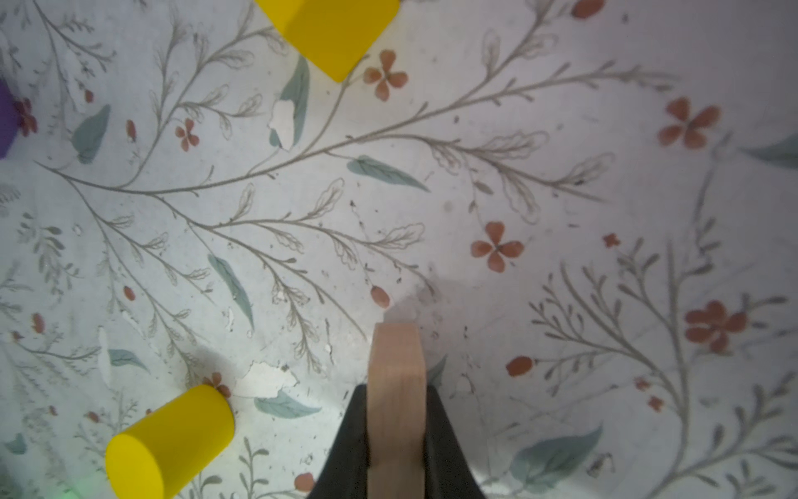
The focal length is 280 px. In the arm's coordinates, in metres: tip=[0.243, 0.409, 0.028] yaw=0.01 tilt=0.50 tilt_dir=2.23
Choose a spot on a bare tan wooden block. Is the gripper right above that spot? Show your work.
Bare tan wooden block: pixel (396, 379)
Where the gripper would land: (393, 402)
Offset right in the picture ≈ 0.007 m
Offset up in the picture ≈ 0.018 m
Picture right, in the arm's axes = (cos(yaw), sin(yaw)) = (cos(0.01), sin(0.01)) = (1.000, 0.010)
Picture up, in the arm's axes = (-sin(yaw), cos(yaw)) = (-0.010, 1.000)
Move = offset right · picture right + offset up · picture up = 0.007 · (1.000, 0.010) + 0.018 · (-0.010, 1.000) = (0.007, 0.018) m
Goal = tip + move = (0.243, 0.409) + (0.007, 0.018) = (0.250, 0.427) m
Length of the move = √(0.007² + 0.018²) = 0.019 m
Lined up (within 0.02 m)? 0.019 < 0.02, so yes
